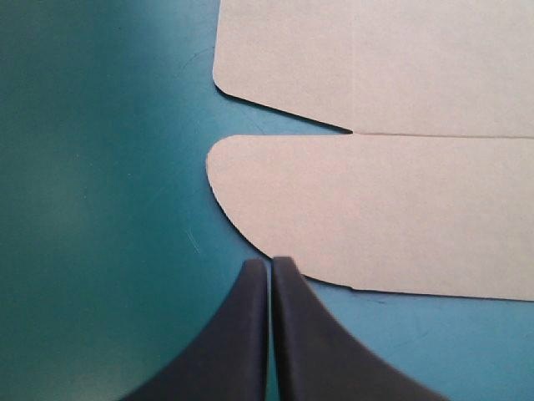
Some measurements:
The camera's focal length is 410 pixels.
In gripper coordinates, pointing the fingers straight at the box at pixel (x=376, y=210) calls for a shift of 67 mm to the right and 33 mm down.
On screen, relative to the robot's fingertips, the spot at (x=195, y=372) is lower.
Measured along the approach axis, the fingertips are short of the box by 124 mm.
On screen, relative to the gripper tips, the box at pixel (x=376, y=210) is higher.
